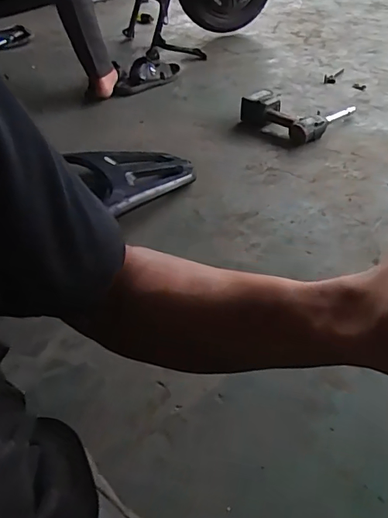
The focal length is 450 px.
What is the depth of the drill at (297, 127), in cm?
134.3
